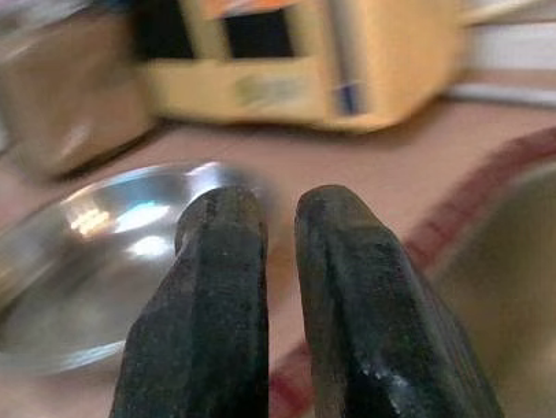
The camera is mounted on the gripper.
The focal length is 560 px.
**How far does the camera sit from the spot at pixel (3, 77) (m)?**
about 0.368 m

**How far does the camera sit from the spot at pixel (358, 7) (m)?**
about 0.294 m

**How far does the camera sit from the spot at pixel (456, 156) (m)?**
about 0.325 m

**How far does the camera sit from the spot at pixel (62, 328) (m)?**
about 0.258 m

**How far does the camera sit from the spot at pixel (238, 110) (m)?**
about 0.383 m

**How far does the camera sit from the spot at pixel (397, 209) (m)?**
about 0.290 m

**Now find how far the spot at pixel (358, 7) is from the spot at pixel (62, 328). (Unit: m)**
about 0.225 m

